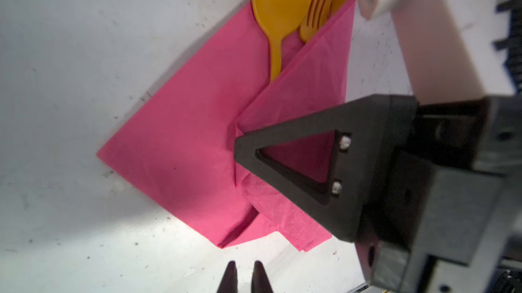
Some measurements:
pre-approach end effector alignment for the spoon @ (277, 21) (millimetres; positive means right and up): (21, 109)
TCP lateral offset to the fork @ (315, 19) (millimetres; count right as positive): 51
the fork @ (315, 19) range from camera (millimetres): 136
the spoon @ (277, 21) along-axis offset from the jaw tips (millimetres): 87
